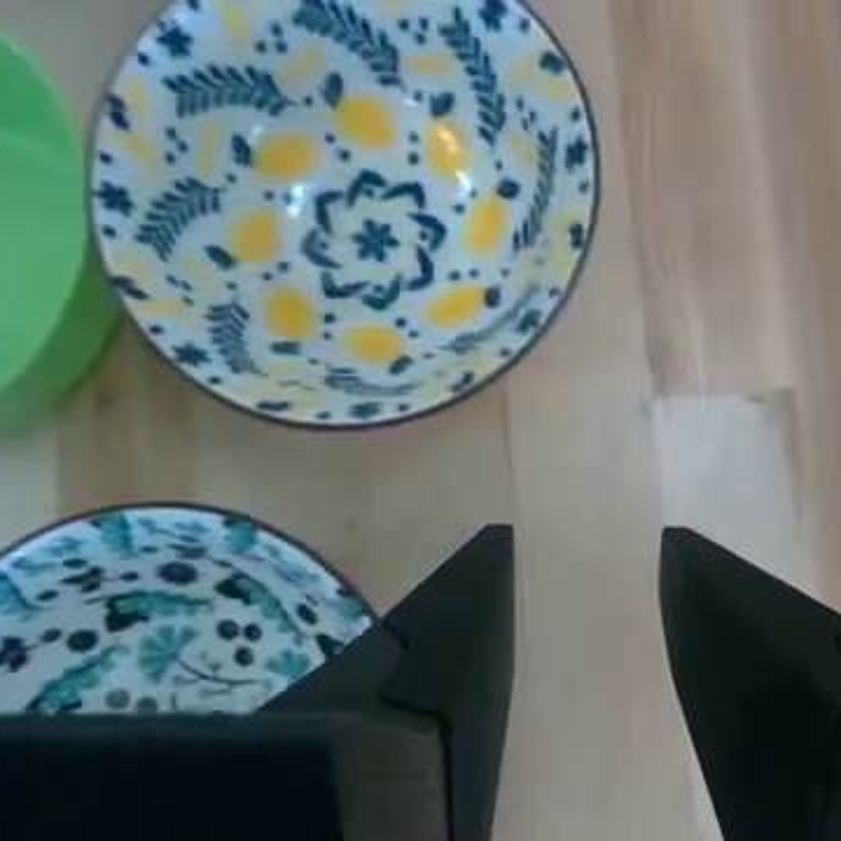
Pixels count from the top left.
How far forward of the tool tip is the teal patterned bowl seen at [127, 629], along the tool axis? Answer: ~0.071 meters
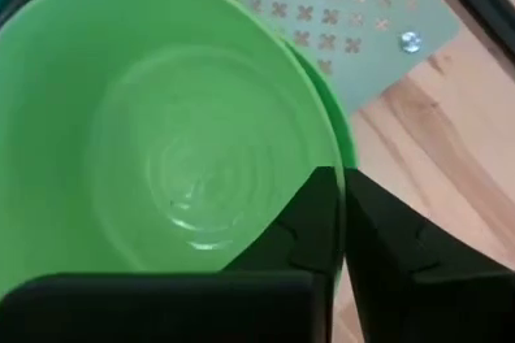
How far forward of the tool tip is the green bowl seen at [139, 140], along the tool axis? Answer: ~0.033 meters
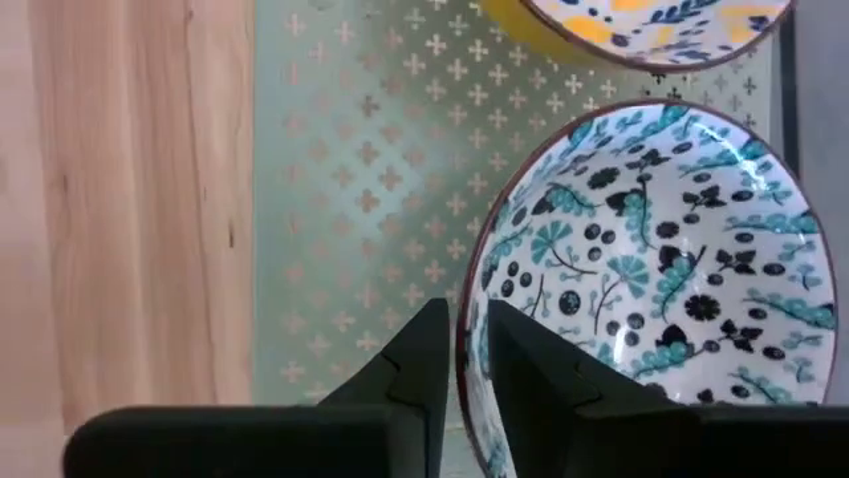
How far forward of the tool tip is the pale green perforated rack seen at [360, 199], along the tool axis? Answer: ~0.047 meters
